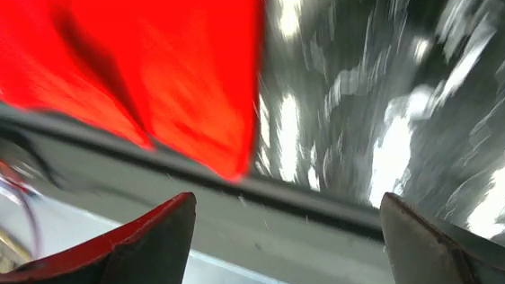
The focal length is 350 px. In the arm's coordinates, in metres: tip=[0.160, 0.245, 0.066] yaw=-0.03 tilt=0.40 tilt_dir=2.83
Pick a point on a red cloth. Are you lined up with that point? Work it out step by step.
Red cloth: at (130, 34)
Going straight down, the gripper lands at: (325, 126)
Gap right in the image ≈ -0.102 m
Gap up in the image ≈ 0.040 m
Image right, in the arm's axes = (cos(yaw), sin(yaw)) = (cos(-0.03), sin(-0.03)) = (1.000, -0.030)
Image up, in the arm's axes = (-sin(yaw), cos(yaw)) = (0.030, 1.000)
Move = gap right * image right + gap up * image up = -0.102 * (1.000, -0.030) + 0.040 * (0.030, 1.000) = (-0.101, 0.043) m
New position = tip + move = (0.160, 0.245) + (-0.101, 0.043) = (0.059, 0.288) m
Distance to move = sqrt((-0.101)^2 + 0.043^2) = 0.110 m
Lined up (within 0.02 m)? 0.110 >= 0.02, so no
